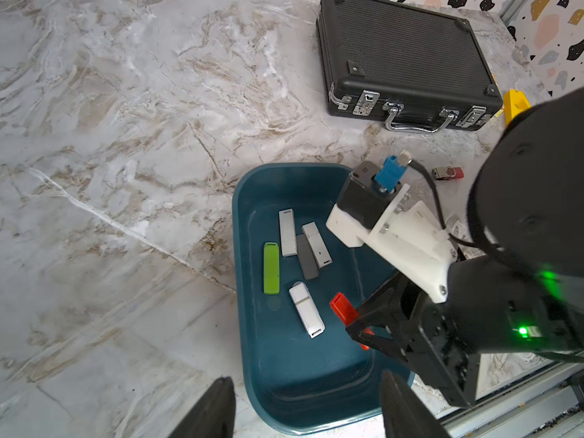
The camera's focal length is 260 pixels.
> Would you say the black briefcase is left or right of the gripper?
right
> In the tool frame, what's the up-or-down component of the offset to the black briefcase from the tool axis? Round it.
up 0.12 m
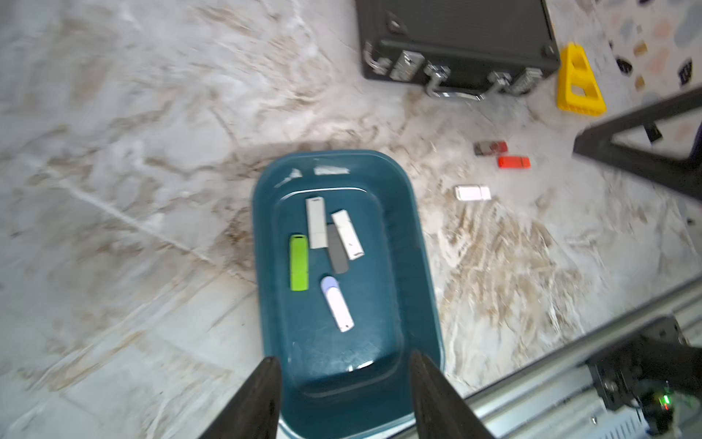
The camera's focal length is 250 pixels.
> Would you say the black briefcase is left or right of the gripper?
right
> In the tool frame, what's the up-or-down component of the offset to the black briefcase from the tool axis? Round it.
up 0.14 m
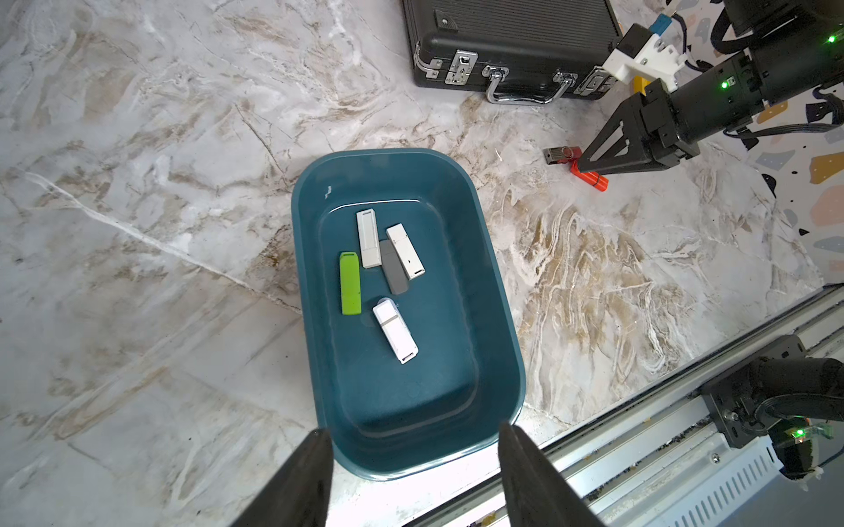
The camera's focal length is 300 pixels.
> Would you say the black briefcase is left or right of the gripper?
right
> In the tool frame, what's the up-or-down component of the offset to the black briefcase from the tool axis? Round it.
up 0.15 m
